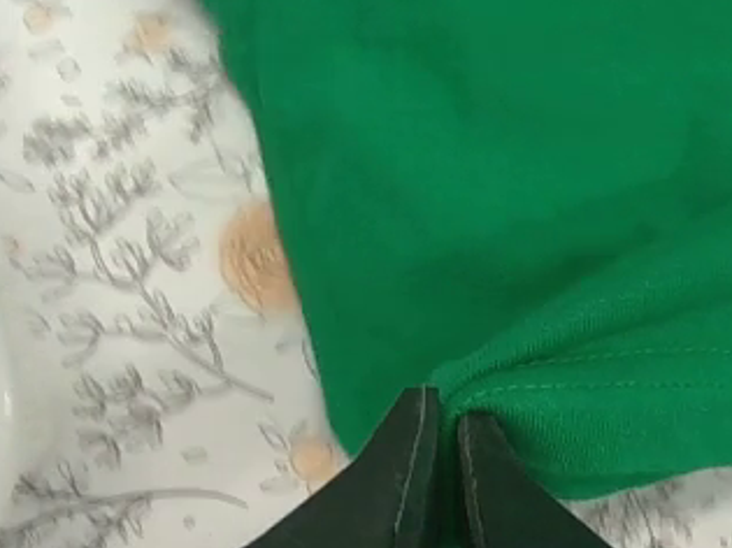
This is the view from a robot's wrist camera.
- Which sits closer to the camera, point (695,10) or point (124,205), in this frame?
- point (695,10)
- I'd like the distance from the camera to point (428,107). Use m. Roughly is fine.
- ~0.26 meters
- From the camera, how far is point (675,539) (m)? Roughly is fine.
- ~0.26 meters
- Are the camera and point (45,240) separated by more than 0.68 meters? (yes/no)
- no
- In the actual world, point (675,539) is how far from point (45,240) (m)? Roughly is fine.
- ~0.22 meters
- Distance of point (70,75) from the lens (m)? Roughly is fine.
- ~0.32 meters
